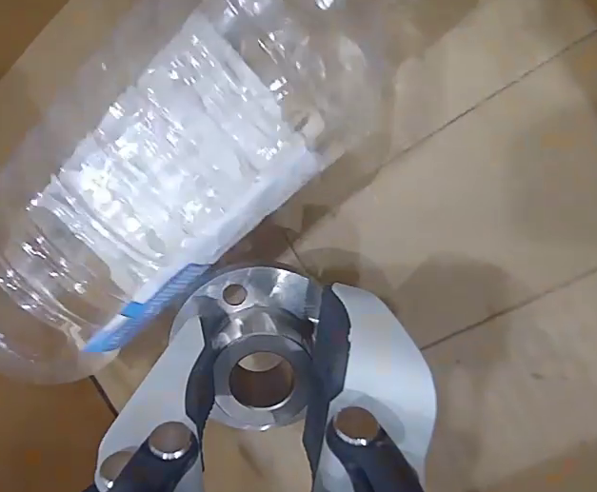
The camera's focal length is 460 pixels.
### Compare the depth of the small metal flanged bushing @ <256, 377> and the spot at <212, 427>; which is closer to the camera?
the small metal flanged bushing @ <256, 377>

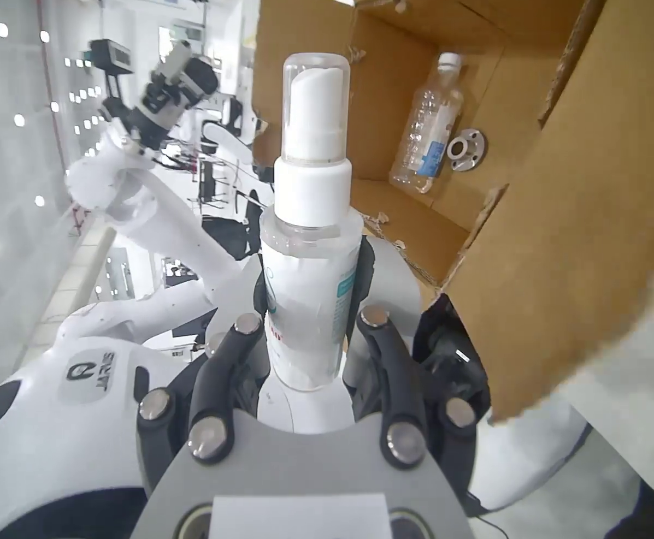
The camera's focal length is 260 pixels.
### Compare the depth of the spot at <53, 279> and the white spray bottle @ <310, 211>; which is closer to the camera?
the white spray bottle @ <310, 211>

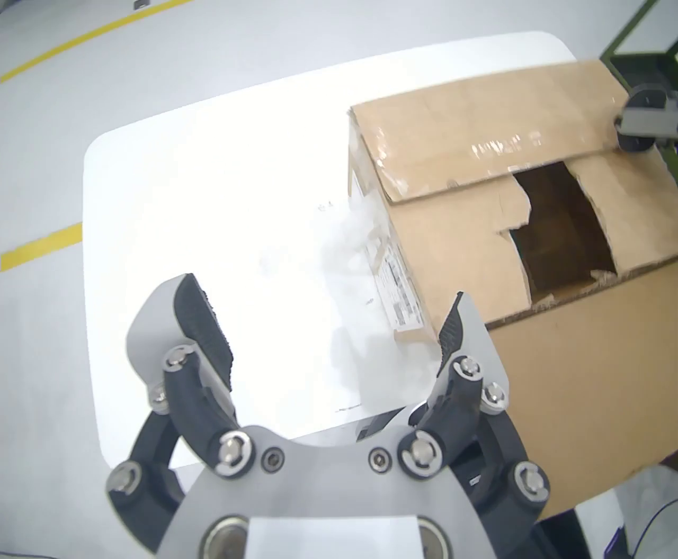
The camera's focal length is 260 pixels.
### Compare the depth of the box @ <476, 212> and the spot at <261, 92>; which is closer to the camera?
the box @ <476, 212>

